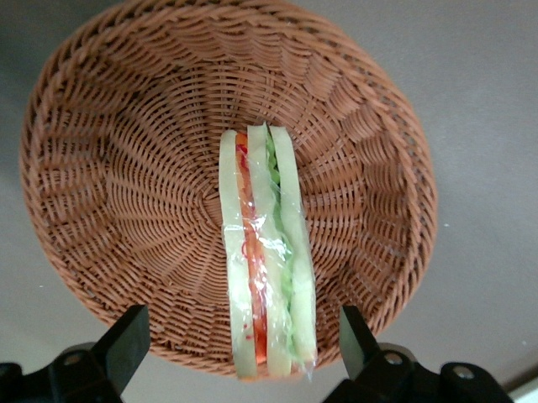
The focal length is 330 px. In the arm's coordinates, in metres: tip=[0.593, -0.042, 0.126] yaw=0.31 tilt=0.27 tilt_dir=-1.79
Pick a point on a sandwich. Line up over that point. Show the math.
Sandwich: pixel (265, 261)
Where the gripper would land: (253, 287)
Offset right in the picture: about 0.006 m
Offset up in the picture: about 0.011 m
Picture right, in the arm's axes = (cos(yaw), sin(yaw)) = (cos(0.31), sin(0.31)) = (0.952, 0.305)
Picture up, in the arm's axes = (-sin(yaw), cos(yaw)) = (-0.305, 0.952)
Move = offset right * picture right + offset up * picture up = 0.006 * (0.952, 0.305) + 0.011 * (-0.305, 0.952) = (0.002, 0.012) m
Goal = tip + move = (0.593, -0.042) + (0.002, 0.012) = (0.595, -0.030) m
Length of the move = sqrt(0.002^2 + 0.012^2) = 0.012 m
Lined up before moving (within 0.02 m)? 0.012 < 0.02, so yes
